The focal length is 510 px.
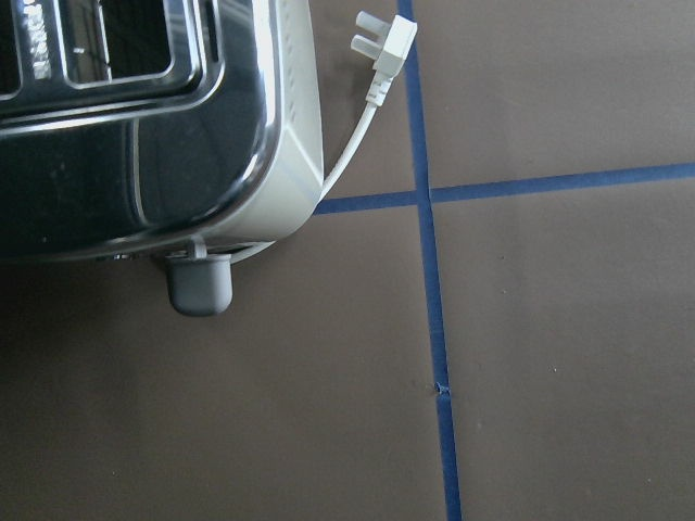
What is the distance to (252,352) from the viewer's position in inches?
13.91

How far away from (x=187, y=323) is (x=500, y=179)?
9.36 inches

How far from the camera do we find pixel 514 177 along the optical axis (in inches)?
13.44

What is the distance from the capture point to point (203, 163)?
16.7 centimetres

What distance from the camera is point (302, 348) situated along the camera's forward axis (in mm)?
351

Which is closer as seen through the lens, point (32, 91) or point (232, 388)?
point (32, 91)

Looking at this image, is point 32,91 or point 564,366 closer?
point 32,91

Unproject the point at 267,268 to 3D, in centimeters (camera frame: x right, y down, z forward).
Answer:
(-5.6, 0.4, 35.1)

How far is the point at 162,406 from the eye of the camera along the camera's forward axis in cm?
35.7

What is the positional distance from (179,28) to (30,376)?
0.306m

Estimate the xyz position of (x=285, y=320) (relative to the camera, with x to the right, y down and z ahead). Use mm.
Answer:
(-44, 40, 352)

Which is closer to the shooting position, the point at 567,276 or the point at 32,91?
the point at 32,91

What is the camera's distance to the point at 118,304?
0.357 meters

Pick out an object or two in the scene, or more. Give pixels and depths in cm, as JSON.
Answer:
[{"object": "white plug", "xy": [386, 49], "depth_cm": 30.9}]

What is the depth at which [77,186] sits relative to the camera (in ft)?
0.546

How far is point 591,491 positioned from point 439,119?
0.898 feet

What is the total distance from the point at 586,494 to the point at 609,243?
0.172 metres

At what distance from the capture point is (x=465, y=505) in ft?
1.143
